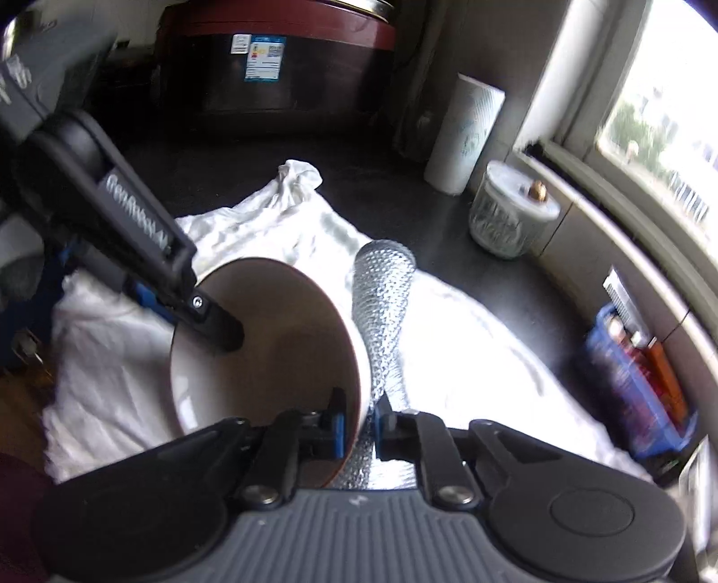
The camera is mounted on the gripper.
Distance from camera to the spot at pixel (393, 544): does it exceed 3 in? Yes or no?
no
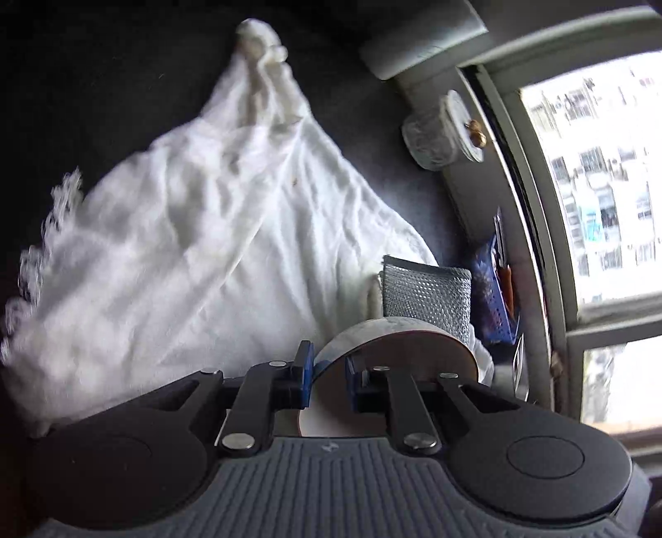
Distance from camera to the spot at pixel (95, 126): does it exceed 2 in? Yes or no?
yes
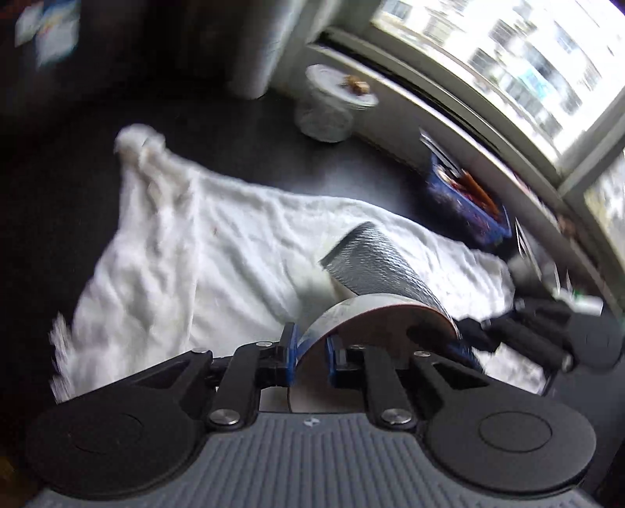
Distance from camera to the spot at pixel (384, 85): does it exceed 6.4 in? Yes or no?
yes
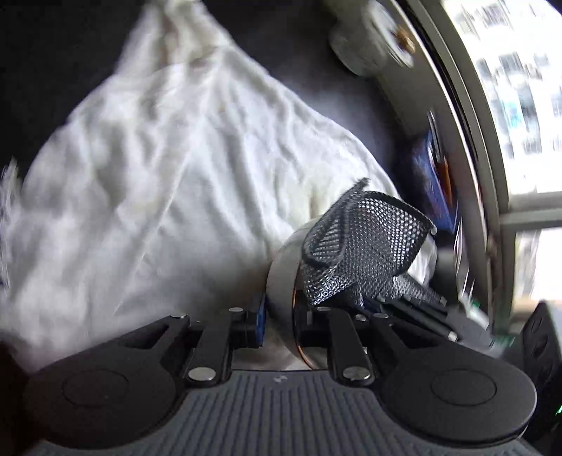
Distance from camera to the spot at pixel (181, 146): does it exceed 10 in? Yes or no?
no
